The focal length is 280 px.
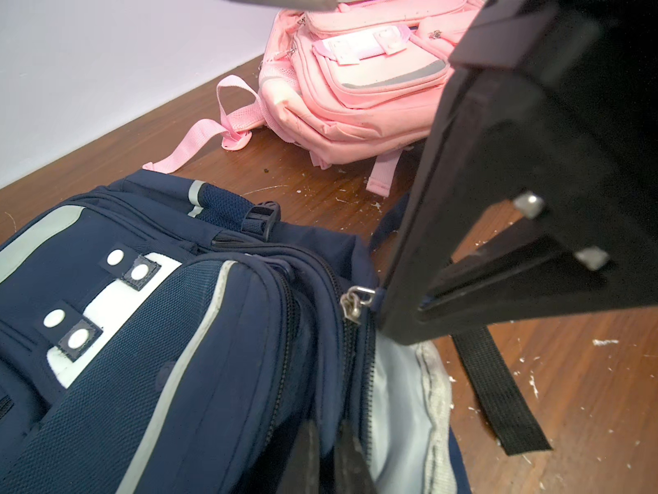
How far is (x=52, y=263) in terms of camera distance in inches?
7.83

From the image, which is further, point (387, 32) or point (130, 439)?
point (387, 32)

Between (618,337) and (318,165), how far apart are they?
0.974 feet

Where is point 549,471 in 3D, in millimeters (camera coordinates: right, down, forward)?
(135, 129, 170)

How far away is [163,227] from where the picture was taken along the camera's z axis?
8.75 inches

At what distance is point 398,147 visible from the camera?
0.921 feet

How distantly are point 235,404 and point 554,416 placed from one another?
21.1cm

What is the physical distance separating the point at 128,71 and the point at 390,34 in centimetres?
38.4

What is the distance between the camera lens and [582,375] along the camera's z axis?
19.9 centimetres

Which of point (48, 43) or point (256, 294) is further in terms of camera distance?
point (48, 43)

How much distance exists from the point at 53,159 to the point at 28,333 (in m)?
0.35

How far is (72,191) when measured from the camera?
13.32 inches

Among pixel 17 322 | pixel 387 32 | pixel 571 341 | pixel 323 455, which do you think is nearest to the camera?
pixel 323 455

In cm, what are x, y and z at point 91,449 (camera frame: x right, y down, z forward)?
(-9.6, 7.7, 10.7)

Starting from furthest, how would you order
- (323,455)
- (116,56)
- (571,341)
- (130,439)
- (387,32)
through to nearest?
(116,56), (387,32), (571,341), (130,439), (323,455)

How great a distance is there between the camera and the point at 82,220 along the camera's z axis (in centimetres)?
22.1

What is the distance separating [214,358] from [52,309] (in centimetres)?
15.7

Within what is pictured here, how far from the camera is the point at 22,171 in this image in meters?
0.37

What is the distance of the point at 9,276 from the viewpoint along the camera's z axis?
190 mm

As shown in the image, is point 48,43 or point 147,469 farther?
point 48,43

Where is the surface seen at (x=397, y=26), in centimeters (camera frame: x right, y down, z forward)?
(7.3, -22.4, 30.6)

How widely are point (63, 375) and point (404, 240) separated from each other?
20.2cm

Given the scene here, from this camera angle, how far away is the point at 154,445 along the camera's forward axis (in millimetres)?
98
